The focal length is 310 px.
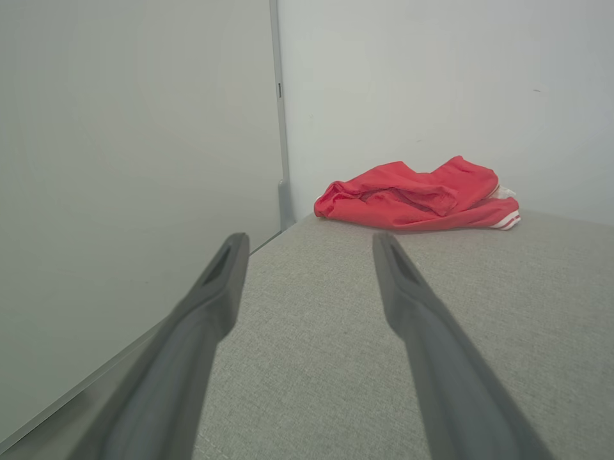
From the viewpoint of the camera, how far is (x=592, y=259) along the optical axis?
1.094 feet

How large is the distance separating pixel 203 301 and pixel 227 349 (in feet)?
0.787

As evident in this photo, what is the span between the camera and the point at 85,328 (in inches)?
23.74

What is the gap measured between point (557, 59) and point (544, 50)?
0.027 metres

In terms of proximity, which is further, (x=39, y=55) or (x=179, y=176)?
(x=179, y=176)

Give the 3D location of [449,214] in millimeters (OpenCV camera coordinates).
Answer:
(190, -20, 409)

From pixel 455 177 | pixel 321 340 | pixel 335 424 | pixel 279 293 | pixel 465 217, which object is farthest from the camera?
pixel 455 177

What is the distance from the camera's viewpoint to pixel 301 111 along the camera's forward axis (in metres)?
0.876

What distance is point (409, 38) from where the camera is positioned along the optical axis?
25.07 inches

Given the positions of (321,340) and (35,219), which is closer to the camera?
(321,340)

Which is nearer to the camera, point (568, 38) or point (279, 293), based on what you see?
point (279, 293)

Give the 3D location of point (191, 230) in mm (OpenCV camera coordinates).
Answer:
(-273, 1, 751)

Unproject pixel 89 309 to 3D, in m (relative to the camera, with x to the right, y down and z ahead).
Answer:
(-0.410, 0.151, 0.600)

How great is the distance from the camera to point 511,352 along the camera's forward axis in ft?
0.801

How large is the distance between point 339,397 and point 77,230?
1.754ft

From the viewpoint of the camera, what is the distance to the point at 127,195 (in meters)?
0.601

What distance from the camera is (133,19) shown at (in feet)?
1.712

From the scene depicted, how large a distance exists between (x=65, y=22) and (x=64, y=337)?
1.720ft

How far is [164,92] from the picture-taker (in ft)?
1.979

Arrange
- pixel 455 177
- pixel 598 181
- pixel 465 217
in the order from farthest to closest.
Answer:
pixel 598 181 > pixel 455 177 > pixel 465 217

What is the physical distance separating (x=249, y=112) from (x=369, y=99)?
0.305 meters

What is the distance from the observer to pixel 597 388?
210 millimetres

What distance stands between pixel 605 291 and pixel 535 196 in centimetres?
40.1
